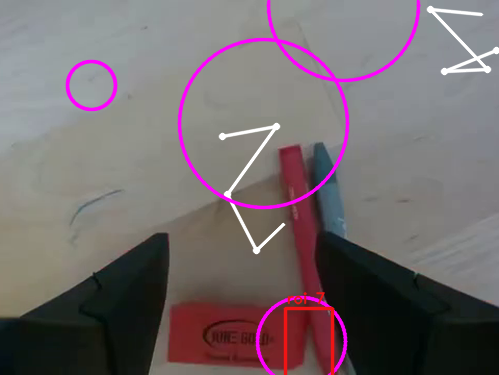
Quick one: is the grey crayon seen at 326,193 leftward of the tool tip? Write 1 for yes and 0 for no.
0
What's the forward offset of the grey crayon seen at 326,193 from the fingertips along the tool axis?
about 16 mm
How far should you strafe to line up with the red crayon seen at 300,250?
22 mm to the right
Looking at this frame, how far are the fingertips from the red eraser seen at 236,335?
about 35 mm
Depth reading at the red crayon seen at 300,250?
about 122 mm
